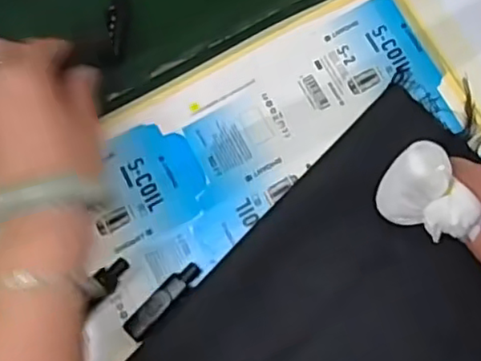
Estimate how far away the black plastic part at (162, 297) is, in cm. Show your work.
Opposite edges: (197, 264), (129, 335)
Actual span ≈ 6.2 cm
Span in the image = √((197 - 129)² + (335 - 264)²) = 98 px
Focal length ≈ 630 px
Distance = focal length × actual span / span in the image = 630 × 6.2 / 98 = 39.9 cm
